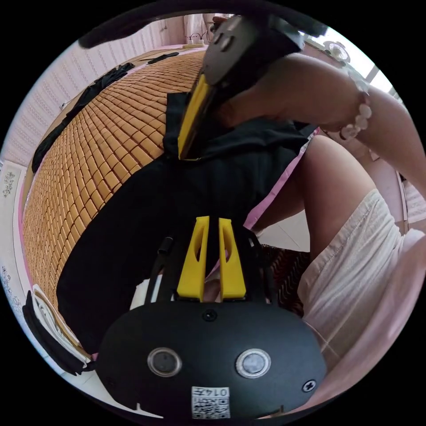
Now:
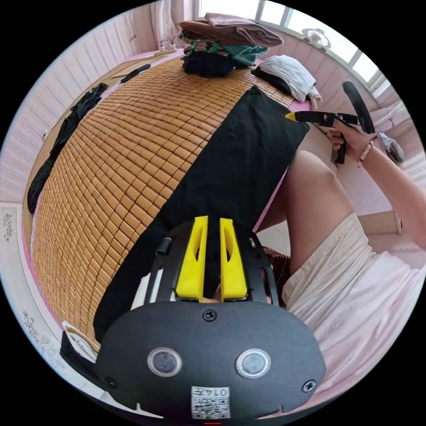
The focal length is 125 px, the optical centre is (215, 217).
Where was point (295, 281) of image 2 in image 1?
[322, 262]
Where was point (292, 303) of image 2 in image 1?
[319, 293]
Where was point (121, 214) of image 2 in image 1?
[120, 155]
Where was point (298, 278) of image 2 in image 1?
[327, 258]
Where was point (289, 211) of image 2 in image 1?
[308, 187]
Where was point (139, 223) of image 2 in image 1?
[136, 164]
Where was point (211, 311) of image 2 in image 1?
on the gripper
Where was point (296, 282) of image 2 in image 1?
[324, 263]
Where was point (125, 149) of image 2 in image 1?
[142, 105]
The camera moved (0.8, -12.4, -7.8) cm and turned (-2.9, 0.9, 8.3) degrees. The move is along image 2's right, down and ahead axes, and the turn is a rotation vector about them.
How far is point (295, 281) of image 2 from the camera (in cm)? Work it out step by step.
Same point in image 1: (322, 262)
Lens distortion: too large to triangulate
Depth by eye ≈ 27.3 cm
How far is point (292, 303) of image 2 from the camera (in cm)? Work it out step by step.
Same point in image 1: (319, 293)
Lens distortion: too large to triangulate
Depth by eye ≈ 24.8 cm
